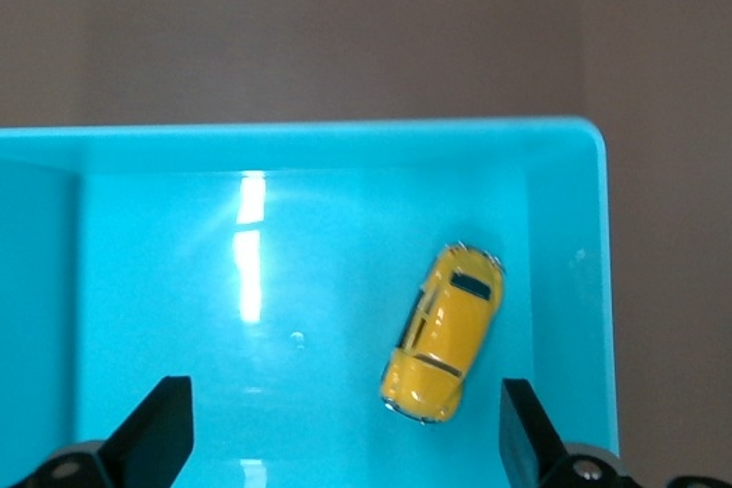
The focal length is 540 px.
[request] The turquoise bin at (252, 260) is the target. How far do I shift sideways and vertically to align (m)? Round it.
[reply] 0.07 m to the left, 0.00 m up.
[request] Should the TCP slide left or right to align with the yellow beetle car at (456, 306)?
[reply] Right.
[request] What's the remaining forward stroke to the yellow beetle car at (456, 306) (m)? Round it.
[reply] 0.14 m.
[request] Would the turquoise bin at (252, 260) remain out ahead of the end effector after it moves 0.33 m forward? (yes/no)
[reply] No.
